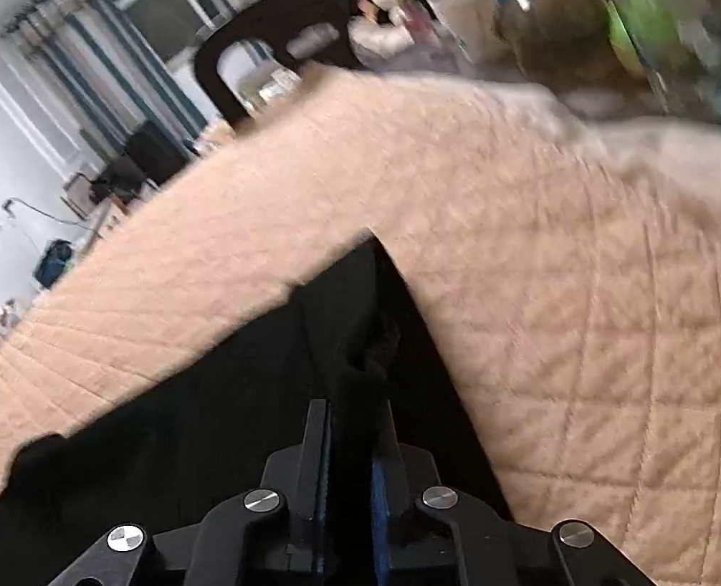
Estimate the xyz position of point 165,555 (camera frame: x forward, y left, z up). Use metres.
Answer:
(0.063, 0.034, -0.047)

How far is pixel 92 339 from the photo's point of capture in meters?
0.413

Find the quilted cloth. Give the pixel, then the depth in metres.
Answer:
[671,359], 0.127 metres

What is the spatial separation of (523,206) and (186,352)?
240mm

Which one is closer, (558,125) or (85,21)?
(558,125)

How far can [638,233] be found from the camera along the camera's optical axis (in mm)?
160

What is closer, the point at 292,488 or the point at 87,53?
the point at 292,488

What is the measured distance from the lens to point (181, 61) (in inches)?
140.08

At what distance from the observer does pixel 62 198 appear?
9.180 ft

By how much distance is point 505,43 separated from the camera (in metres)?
0.378

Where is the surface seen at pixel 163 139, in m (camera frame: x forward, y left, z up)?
(3.667, 1.828, 1.452)

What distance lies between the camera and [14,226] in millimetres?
2131

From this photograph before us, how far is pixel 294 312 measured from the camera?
0.807ft

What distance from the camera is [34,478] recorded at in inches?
9.87

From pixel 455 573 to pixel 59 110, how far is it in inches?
182.33

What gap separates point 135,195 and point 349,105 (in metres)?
3.437

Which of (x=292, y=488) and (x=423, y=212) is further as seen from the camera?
(x=423, y=212)

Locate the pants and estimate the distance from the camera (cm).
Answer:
(176, 417), 23.5 cm
